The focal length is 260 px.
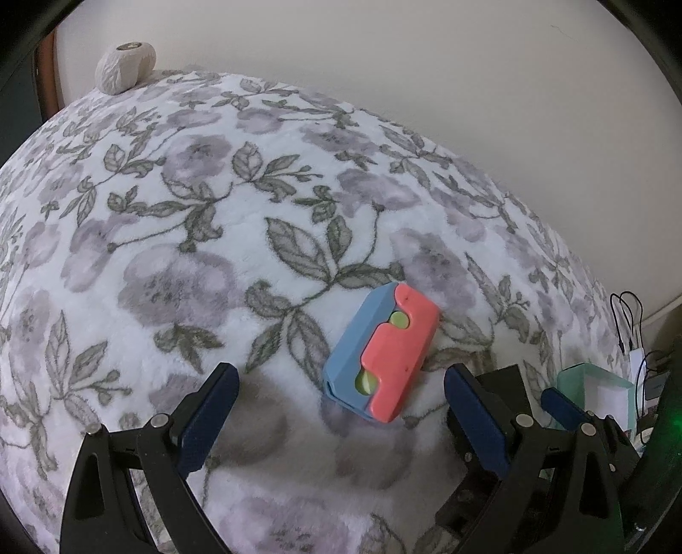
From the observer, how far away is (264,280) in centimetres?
14.1

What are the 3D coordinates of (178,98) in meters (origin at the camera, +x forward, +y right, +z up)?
(0.215, -0.205, 0.247)

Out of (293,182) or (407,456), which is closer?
(407,456)

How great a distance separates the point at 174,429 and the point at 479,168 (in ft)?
1.307

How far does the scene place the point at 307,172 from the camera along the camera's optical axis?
0.190m

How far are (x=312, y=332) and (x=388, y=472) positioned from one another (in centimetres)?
8.6

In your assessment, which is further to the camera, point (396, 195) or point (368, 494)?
point (396, 195)

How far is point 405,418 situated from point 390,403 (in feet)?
0.089

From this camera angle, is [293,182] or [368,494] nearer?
[368,494]

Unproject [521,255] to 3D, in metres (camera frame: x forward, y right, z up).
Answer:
(0.220, 0.186, 0.038)

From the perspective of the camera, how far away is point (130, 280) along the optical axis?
11.8 centimetres

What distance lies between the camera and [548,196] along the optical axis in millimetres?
276

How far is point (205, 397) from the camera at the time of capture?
0.083m

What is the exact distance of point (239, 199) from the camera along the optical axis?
0.533 ft

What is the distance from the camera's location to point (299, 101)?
0.821 feet

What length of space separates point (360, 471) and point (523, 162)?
390 mm

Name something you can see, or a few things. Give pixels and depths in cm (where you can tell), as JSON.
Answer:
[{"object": "mint box", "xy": [597, 379]}, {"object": "floral blanket", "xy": [192, 239], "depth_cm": 14.1}]

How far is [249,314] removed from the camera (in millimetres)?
131
